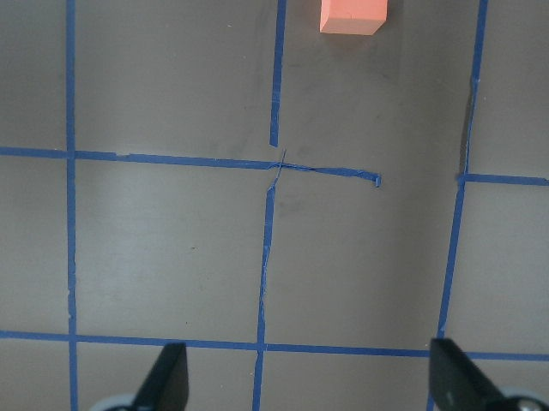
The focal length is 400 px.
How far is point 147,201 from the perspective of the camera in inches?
19.44

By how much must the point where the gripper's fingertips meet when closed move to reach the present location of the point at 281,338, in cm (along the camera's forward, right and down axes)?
(36.8, -0.8, 12.1)

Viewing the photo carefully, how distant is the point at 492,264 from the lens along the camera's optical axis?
20.36 inches

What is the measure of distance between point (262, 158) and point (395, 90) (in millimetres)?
180

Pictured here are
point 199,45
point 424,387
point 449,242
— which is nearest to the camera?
point 199,45

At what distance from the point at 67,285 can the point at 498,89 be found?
594 millimetres

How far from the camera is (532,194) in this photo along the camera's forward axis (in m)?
0.503

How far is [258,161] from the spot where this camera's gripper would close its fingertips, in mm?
349

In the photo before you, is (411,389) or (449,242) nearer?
(449,242)

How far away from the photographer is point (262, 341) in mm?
528

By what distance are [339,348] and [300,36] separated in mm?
401

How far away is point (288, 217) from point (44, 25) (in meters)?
0.365

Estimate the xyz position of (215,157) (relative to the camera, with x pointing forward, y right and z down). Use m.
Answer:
(0.487, -0.079, -0.056)

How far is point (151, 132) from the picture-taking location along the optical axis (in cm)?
48.0

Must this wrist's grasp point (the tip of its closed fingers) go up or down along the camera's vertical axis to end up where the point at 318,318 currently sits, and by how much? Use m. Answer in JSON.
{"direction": "down", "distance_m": 0.093}

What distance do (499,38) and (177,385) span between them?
519 mm

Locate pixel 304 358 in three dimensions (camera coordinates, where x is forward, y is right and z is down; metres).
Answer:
(0.533, 0.034, 0.210)

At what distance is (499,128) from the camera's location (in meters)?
0.489

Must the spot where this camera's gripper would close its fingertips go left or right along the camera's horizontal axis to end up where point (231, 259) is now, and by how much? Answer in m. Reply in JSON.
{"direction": "left", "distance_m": 0.073}

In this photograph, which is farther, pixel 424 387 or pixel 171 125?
pixel 424 387

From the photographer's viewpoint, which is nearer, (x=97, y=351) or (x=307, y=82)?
(x=307, y=82)

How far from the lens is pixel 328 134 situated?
19.11 inches

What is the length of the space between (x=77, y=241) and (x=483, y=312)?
1.761 feet

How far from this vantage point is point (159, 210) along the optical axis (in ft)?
1.628

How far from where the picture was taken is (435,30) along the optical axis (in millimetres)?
468

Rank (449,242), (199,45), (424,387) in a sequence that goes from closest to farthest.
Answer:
(199,45) < (449,242) < (424,387)

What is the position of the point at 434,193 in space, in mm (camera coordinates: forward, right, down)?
(500, 195, -12)
